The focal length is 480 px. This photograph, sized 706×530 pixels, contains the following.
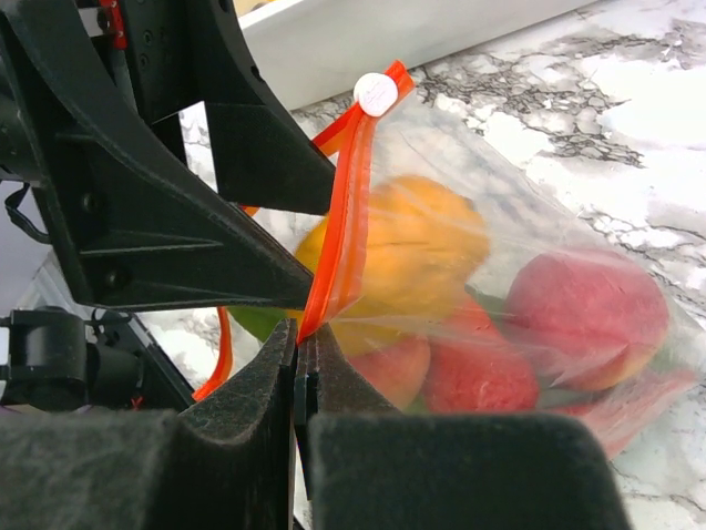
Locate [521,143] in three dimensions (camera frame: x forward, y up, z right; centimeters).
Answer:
(40.3, 10.0, 13.8)

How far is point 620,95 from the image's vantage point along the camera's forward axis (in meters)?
0.38

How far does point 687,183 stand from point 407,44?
24.7cm

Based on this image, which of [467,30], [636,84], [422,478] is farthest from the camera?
[467,30]

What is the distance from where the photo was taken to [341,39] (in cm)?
41.5

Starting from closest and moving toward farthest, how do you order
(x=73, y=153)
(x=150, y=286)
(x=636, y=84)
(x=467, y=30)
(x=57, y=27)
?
(x=57, y=27)
(x=73, y=153)
(x=150, y=286)
(x=636, y=84)
(x=467, y=30)

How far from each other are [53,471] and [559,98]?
0.44 m

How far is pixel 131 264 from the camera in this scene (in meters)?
0.17

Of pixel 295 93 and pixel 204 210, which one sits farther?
pixel 295 93

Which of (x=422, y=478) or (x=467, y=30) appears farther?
(x=467, y=30)

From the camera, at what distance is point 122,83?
0.17 m

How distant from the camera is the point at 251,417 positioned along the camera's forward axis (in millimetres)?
73

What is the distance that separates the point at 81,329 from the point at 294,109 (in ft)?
1.03

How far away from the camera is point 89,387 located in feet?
1.47

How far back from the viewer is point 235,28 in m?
0.21

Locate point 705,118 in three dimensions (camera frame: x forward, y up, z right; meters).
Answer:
(0.347, 0.103, 0.246)

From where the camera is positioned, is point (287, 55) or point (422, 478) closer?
point (422, 478)

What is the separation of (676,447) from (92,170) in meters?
0.35

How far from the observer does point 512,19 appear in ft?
1.36

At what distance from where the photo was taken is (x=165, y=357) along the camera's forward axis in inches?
20.22

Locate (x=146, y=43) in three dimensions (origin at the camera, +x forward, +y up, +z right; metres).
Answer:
(0.177, 0.084, -0.078)

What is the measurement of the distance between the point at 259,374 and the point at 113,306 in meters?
0.10

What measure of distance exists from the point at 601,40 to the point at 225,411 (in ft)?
1.45
